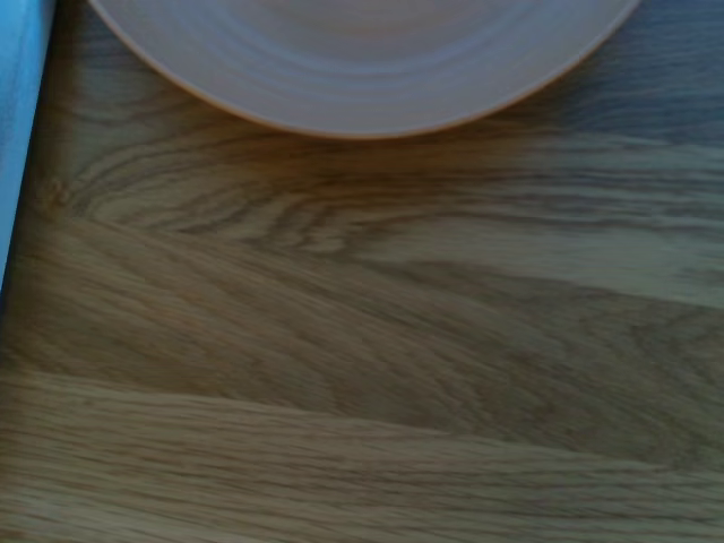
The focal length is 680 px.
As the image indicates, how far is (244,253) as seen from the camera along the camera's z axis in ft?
0.841

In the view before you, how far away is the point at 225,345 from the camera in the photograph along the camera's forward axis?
10.01 inches

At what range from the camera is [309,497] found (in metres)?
0.248

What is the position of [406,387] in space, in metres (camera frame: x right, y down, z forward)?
(0.013, 0.041, 0.249)

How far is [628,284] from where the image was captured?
24.7 cm

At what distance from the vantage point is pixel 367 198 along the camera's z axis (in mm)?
255

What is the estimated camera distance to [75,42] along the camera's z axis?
0.874ft

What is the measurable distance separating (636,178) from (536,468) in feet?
0.366

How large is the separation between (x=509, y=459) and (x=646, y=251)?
0.090m

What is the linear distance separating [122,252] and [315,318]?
7.8 centimetres

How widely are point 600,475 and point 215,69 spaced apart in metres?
0.200

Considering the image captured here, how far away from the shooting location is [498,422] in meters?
0.246

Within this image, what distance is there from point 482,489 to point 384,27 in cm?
17.3

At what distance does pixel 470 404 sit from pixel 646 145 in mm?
115

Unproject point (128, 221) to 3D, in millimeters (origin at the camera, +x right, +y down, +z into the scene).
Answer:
(-93, -21, 260)

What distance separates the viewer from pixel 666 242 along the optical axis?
248mm

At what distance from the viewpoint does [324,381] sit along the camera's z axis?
251 mm

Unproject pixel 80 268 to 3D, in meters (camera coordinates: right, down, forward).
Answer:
(-0.110, -0.003, 0.259)
